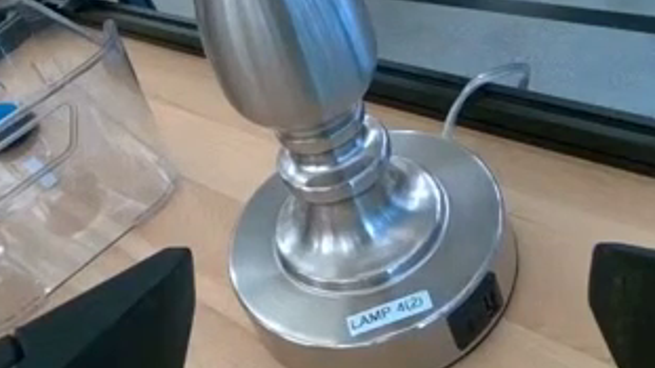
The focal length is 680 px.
<question>Looking at this photo, what's the depth of the point at (533, 53)? Answer in mm. Just the number.</question>
<answer>1783</answer>
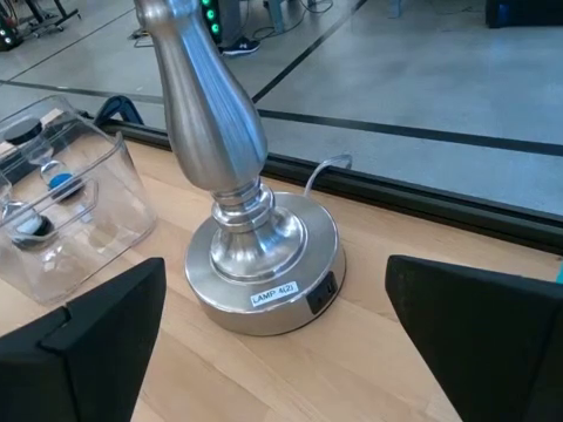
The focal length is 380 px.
<question>Looking at this photo, what's the depth of the point at (53, 276)? Answer in mm. Just the number.</question>
<answer>348</answer>
